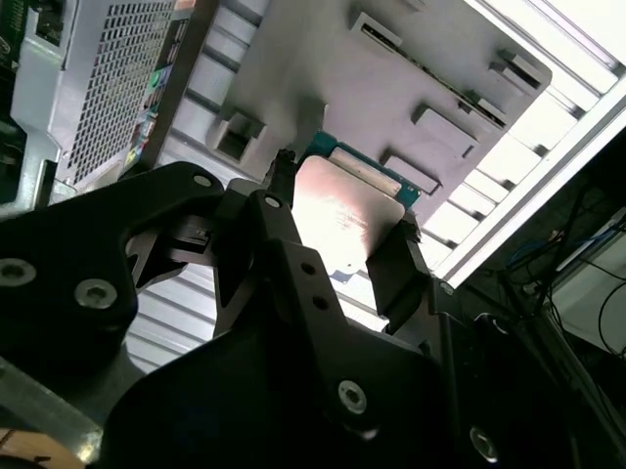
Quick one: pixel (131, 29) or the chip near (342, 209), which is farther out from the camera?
Pixel (131, 29).
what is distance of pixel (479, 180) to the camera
~14.2 in.
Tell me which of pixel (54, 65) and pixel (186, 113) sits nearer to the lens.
Pixel (54, 65).
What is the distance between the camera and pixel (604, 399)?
~41.0 in.
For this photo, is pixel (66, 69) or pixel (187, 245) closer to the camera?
Pixel (187, 245).
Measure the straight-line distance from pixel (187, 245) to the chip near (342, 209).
~2.4 in.
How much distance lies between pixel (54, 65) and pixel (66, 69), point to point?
~0.2 in.
